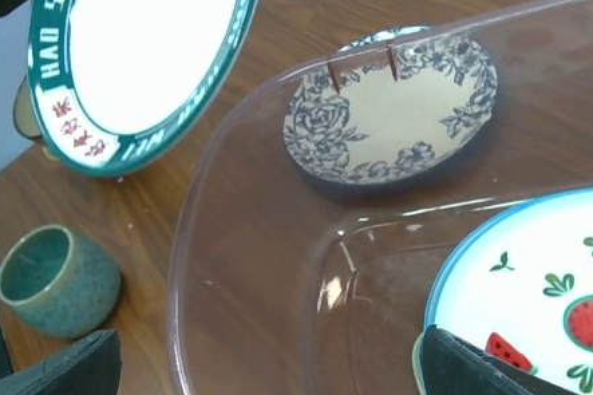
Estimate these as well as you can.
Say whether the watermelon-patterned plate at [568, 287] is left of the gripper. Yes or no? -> no
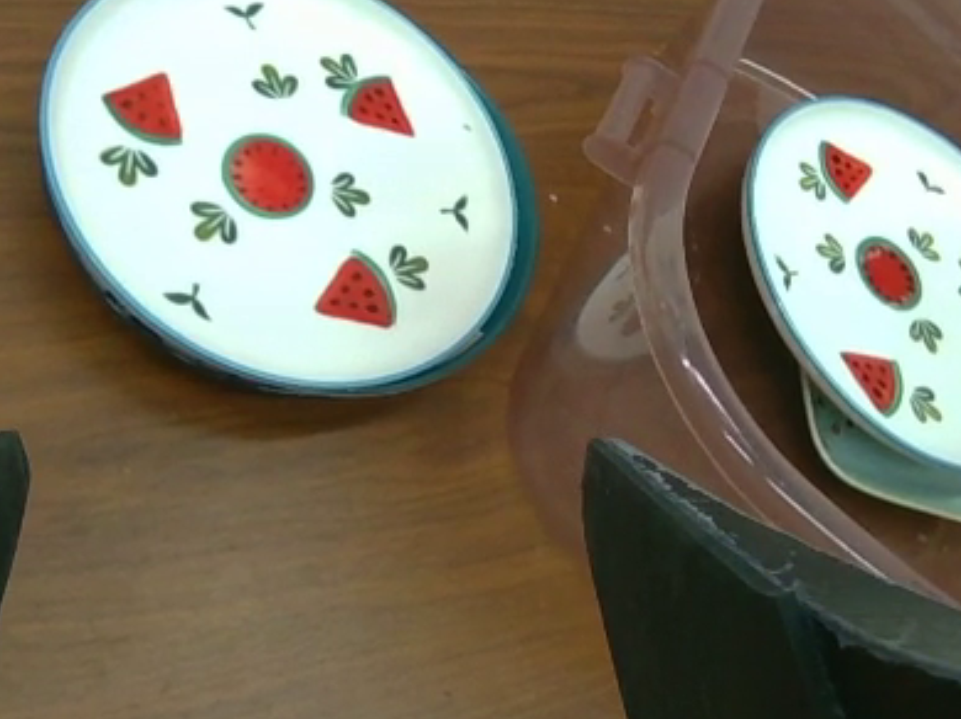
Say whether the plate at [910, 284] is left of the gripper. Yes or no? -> no
